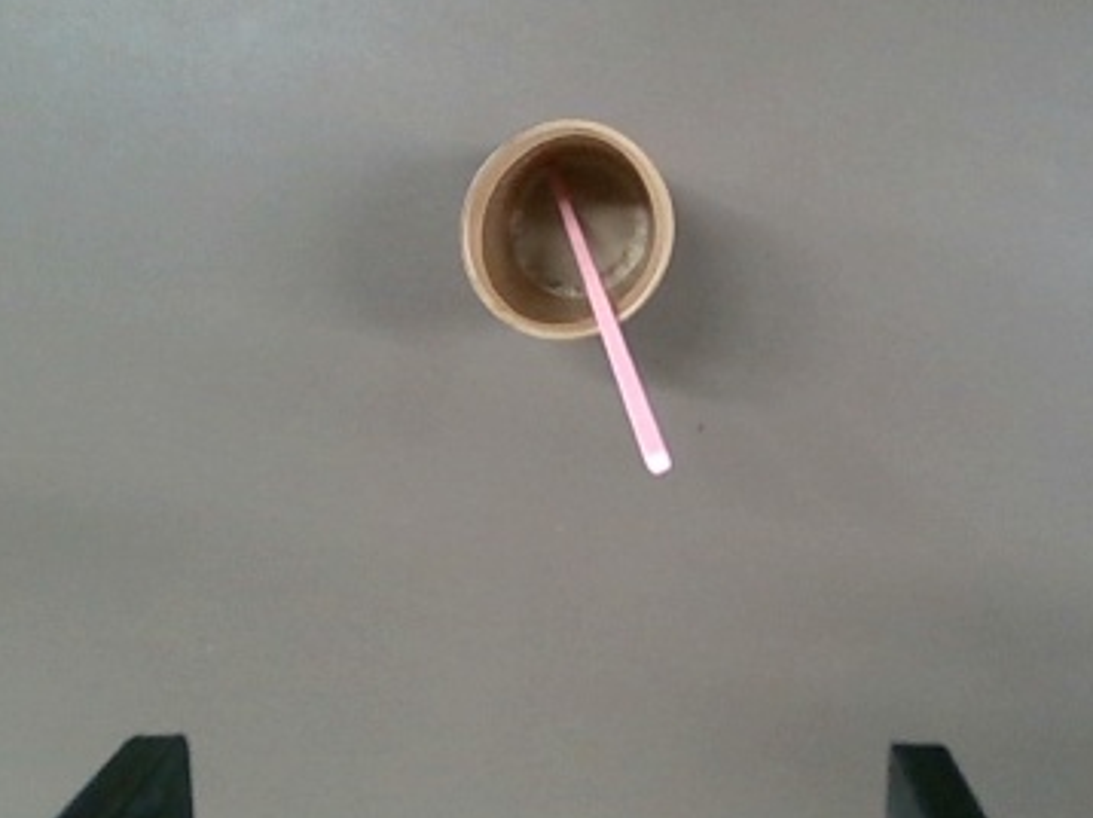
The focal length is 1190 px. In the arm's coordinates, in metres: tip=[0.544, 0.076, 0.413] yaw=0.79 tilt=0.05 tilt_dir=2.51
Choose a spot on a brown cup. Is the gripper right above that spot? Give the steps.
Brown cup: at (618, 230)
Where the gripper would land: (607, 405)
Gap right in the image ≈ 0.006 m
Gap up in the image ≈ 0.085 m
Image right, in the arm's axes = (cos(yaw), sin(yaw)) = (cos(0.79), sin(0.79)) = (0.704, 0.710)
Image up, in the arm's axes = (-sin(yaw), cos(yaw)) = (-0.710, 0.704)
Move = gap right · image right + gap up · image up = 0.006 · (0.704, 0.710) + 0.085 · (-0.710, 0.704) = (-0.056, 0.064) m
Target = tip + move = (0.544, 0.076) + (-0.056, 0.064) = (0.488, 0.140) m
Length of the move = √((-0.056)² + 0.064²) = 0.085 m
Lined up (within 0.02 m)? 0.085 ≥ 0.02, so no
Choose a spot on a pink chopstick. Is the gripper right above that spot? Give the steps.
Pink chopstick: at (654, 450)
Where the gripper would land: (607, 405)
Gap right in the image ≈ 0.019 m
Gap up in the image ≈ 0.011 m, after correcting for the viewing angle (in raw pixels, the point is below the landing spot)
Image right, in the arm's axes = (cos(yaw), sin(yaw)) = (cos(0.79), sin(0.79)) = (0.704, 0.710)
Image up, in the arm's axes = (-sin(yaw), cos(yaw)) = (-0.710, 0.704)
Move = gap right · image right + gap up · image up = 0.019 · (0.704, 0.710) + 0.011 · (-0.710, 0.704) = (0.006, 0.021) m
Target = tip + move = (0.544, 0.076) + (0.006, 0.021) = (0.550, 0.097) m
Length of the move = √(0.006² + 0.021²) = 0.022 m
Lined up (within 0.02 m)? 0.022 ≥ 0.02, so no
